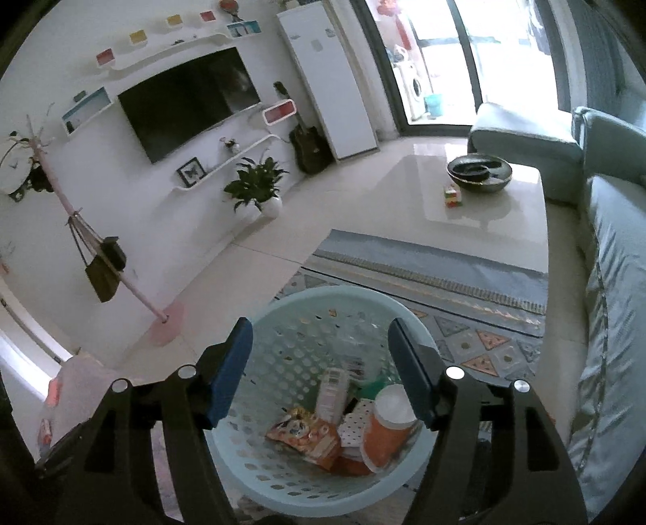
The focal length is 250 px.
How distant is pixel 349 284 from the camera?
64.9cm

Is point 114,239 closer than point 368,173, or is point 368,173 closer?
point 114,239

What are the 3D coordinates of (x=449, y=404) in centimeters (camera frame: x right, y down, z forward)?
(4.0, 4.4, 6.2)

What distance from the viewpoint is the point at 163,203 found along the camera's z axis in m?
1.47

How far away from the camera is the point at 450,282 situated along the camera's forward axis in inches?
21.11

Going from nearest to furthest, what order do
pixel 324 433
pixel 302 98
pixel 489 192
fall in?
1. pixel 324 433
2. pixel 489 192
3. pixel 302 98

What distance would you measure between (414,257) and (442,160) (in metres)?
0.66

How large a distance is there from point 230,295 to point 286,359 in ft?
3.95

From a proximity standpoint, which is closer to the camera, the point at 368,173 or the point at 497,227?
the point at 497,227

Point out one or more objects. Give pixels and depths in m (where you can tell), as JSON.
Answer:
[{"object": "grey-blue sofa", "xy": [613, 282]}, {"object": "patterned rug", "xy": [464, 334], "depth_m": 0.434}, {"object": "coat stand", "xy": [143, 297], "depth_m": 1.313}, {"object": "white coffee table", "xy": [485, 210], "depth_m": 0.661}, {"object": "dark bowl", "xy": [477, 171], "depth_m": 0.731}, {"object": "orange snack wrapper", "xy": [307, 435], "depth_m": 0.294}]

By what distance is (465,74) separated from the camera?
1.63 meters

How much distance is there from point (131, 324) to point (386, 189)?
188.4 cm

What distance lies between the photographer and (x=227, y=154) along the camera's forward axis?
1763 mm

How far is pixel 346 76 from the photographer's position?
1.84 m

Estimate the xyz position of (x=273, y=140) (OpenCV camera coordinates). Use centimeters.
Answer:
(-44.7, -110.5, 203.6)

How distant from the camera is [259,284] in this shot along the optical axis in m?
1.42

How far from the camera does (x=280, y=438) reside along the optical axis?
28.1 centimetres

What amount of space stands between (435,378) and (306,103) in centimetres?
269.1
